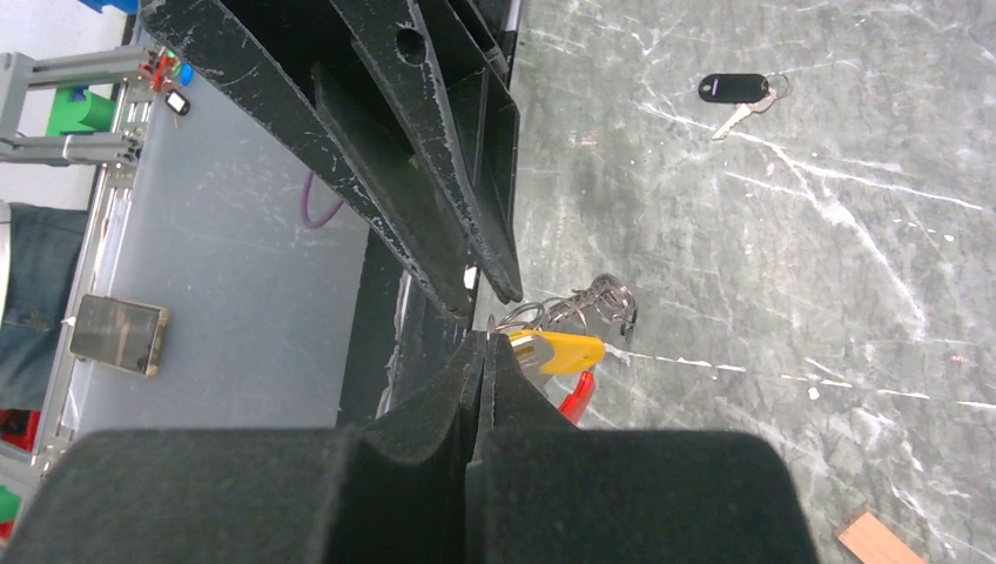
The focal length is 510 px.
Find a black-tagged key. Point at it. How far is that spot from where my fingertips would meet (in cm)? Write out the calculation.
Where the fingertips would meet: at (487, 343), depth ≈ 14.9 cm
Black-tagged key: at (724, 88), depth ≈ 38.5 cm
Ahead = object depth - fingertip depth = 38.5 - 14.9 = 23.6 cm
Right of the fingertips ≈ 17.1 cm
Down from the fingertips ≈ -16.4 cm
Straight-line distance = √(ahead² + right² + down²) = √(23.6² + 17.1² + (-16.4)²) = 33.4 cm
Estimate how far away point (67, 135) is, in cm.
67.4
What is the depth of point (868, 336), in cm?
32.7
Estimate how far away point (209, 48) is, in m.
0.132
